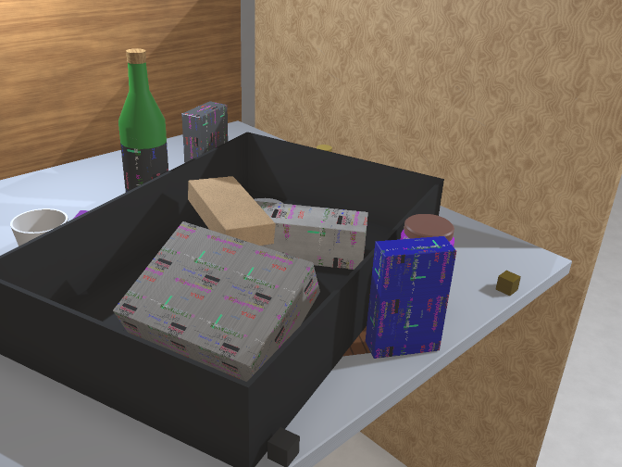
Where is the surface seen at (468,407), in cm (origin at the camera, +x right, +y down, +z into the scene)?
(36.8, 40.4, 149.9)

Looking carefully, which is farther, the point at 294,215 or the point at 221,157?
the point at 221,157

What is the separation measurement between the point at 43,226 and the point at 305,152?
469 mm

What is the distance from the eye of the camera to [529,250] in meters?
1.135

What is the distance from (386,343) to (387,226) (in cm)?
37.2

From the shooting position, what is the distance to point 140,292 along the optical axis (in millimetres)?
839

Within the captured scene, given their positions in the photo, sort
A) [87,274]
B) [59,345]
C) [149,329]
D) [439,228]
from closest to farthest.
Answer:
[59,345]
[149,329]
[439,228]
[87,274]

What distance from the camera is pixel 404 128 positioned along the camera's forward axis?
4.533 feet

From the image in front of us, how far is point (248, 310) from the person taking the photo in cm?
79.3

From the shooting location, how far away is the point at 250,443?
66.7 cm

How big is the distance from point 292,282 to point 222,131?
1.657ft

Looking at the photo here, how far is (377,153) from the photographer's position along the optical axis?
1460mm

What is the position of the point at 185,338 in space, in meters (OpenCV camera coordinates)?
(-0.151, 0.126, 0.781)

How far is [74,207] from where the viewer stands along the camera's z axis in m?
1.209

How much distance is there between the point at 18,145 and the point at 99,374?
2.395ft

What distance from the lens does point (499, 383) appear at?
1.410 m
